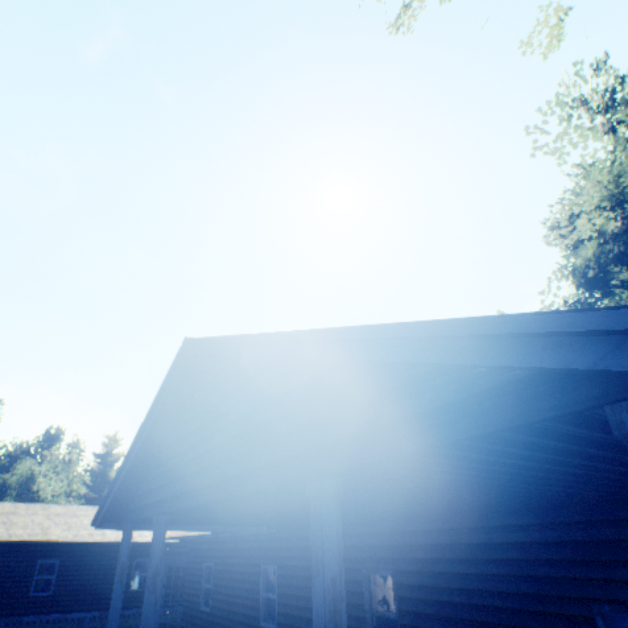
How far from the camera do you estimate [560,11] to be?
8.39 metres

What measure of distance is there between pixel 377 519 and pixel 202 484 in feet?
14.8

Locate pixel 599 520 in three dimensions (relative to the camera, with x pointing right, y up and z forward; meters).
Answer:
(4.06, -2.98, 6.21)

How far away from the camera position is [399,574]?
879cm

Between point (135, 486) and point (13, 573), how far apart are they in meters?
19.8

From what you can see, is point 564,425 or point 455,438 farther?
point 455,438

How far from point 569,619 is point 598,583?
2.34 ft

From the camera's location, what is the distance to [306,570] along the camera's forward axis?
11283 millimetres

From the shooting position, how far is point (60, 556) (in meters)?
22.2

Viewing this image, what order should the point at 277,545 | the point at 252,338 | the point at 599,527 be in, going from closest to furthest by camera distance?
the point at 252,338, the point at 599,527, the point at 277,545

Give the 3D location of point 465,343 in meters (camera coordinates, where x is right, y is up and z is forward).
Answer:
(0.73, -0.15, 2.10)

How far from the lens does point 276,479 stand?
13.9 ft

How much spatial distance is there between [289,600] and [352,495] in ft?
29.1

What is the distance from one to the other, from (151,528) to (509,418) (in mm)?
9884

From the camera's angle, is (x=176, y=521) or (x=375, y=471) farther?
(x=176, y=521)

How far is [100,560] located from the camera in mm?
23188

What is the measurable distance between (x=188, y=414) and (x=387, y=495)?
3.77 metres

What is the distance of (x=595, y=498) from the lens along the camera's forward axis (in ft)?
18.0

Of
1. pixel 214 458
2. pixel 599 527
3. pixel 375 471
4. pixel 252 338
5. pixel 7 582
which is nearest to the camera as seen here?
pixel 375 471

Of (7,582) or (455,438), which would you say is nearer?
(455,438)

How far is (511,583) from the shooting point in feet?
22.8

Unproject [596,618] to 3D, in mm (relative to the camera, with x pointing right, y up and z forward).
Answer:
(3847, -4181, 5912)

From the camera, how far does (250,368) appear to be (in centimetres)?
547
